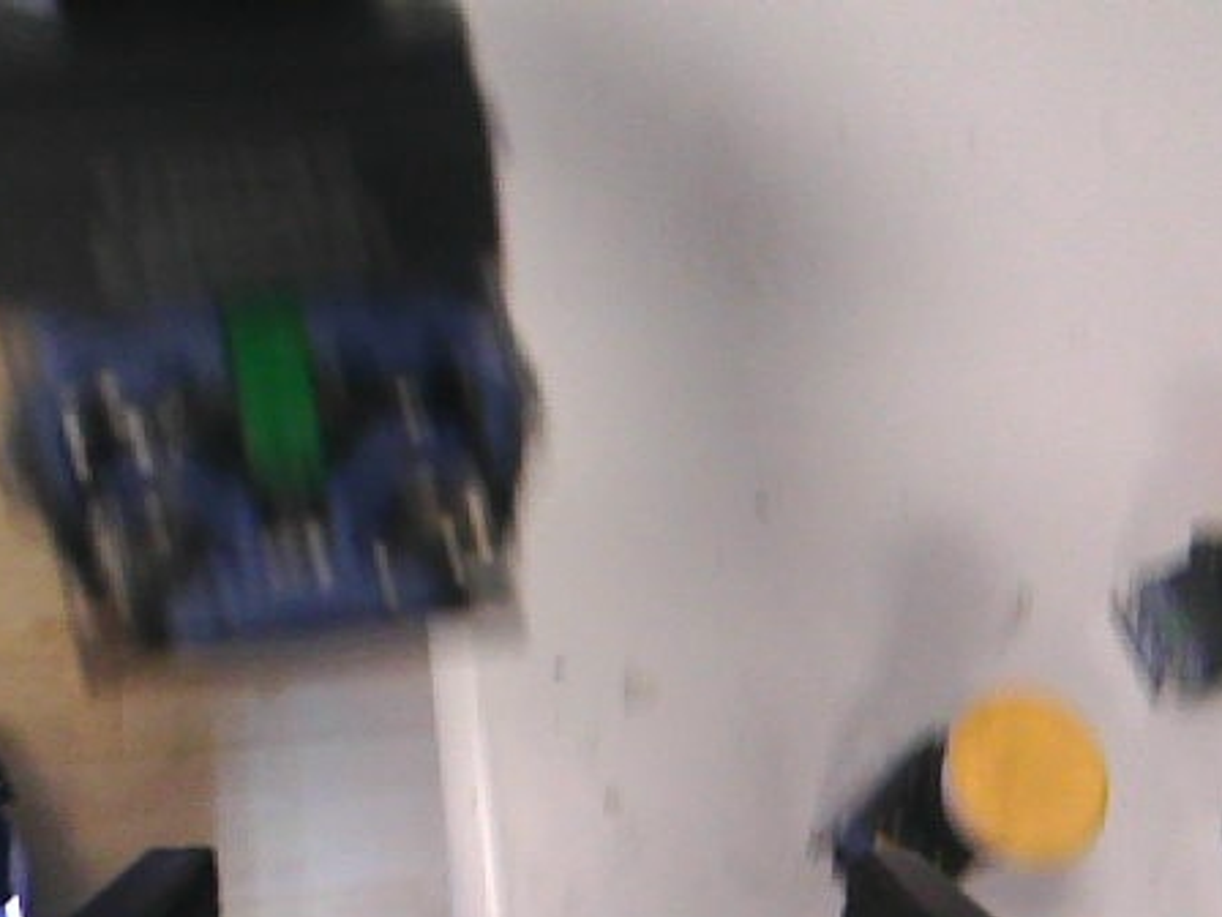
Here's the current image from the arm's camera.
(1) Do you know how wide the yellow button at x=1024, y=765 is? I need it in inches.
Solution: 1.6 inches
